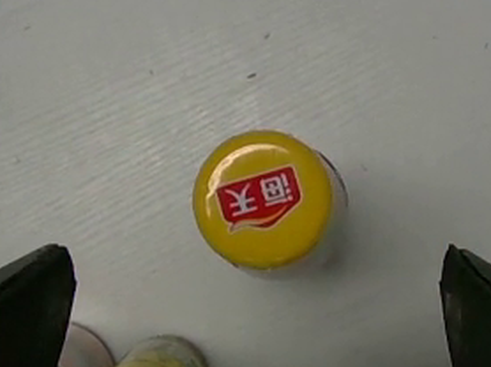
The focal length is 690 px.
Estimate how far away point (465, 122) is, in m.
0.35
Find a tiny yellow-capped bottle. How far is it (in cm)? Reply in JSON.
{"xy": [271, 196], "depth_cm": 16.1}
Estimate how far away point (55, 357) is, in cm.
14.2
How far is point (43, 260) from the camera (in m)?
0.14
